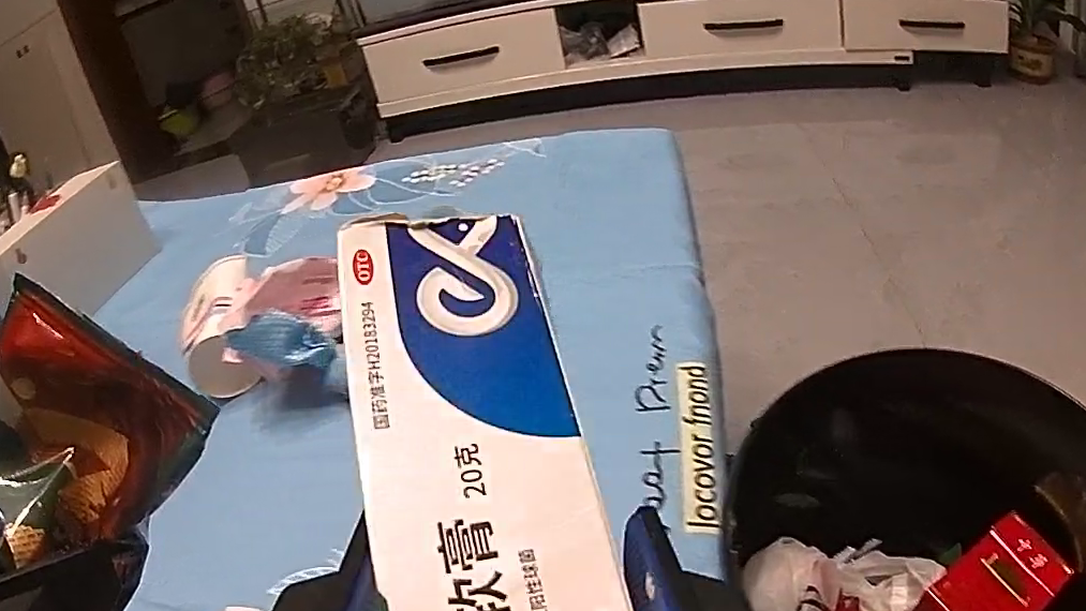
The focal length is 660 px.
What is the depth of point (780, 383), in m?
0.899
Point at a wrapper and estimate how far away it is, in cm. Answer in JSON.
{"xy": [87, 426], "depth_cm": 12.6}
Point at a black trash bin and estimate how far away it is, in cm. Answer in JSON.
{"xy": [784, 415], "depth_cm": 29.7}
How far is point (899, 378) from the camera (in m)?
0.306
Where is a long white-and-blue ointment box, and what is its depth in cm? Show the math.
Position in the image: (494, 511)
Edges: (377, 583), (608, 519)
Size in the image = √((608 − 377)² + (583 − 519)²) = 240 px
Physical size ≈ 4.0 cm
Distance from the camera = focal length × physical size ÷ size in the image = 660 × 4.0 ÷ 240 = 11.0 cm
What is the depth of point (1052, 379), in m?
0.754
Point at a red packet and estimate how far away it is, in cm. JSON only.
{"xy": [998, 592], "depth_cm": 25.4}
